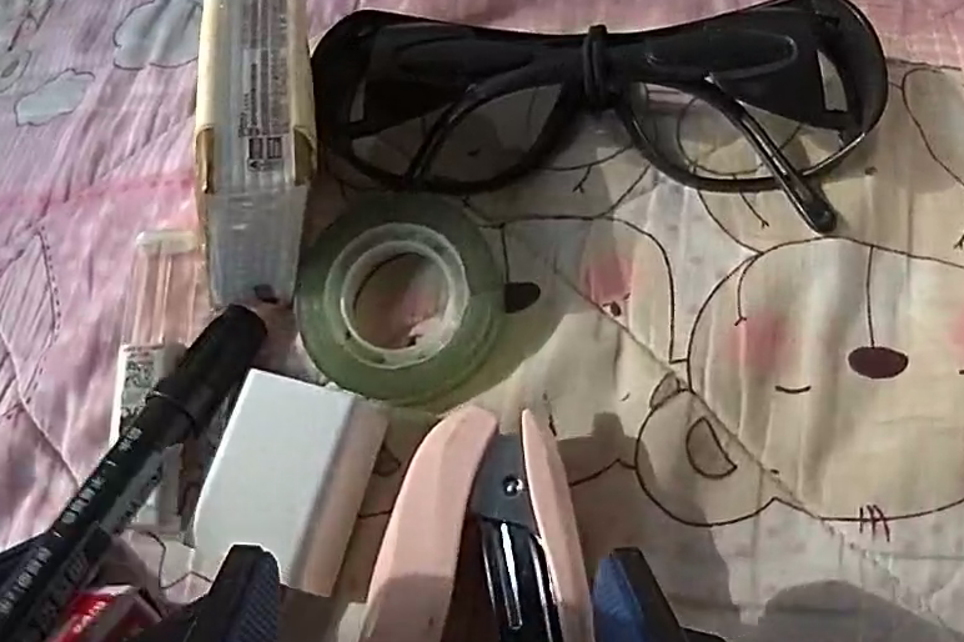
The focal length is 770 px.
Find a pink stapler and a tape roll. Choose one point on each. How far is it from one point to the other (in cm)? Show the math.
Pink stapler: pixel (476, 471), depth ≈ 14.3 cm
Tape roll: pixel (386, 227), depth ≈ 17.7 cm
Gap in the image plane ≈ 5.5 cm
Depth gap = 17.7 - 14.3 = 3.4 cm
Distance = √(gap in the image plane² + depth gap²) = √(5.5² + 3.4²) = 6.5 cm
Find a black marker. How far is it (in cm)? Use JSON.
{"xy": [25, 611], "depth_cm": 13.2}
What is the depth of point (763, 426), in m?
0.150
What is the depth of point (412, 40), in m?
0.186
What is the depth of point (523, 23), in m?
0.207
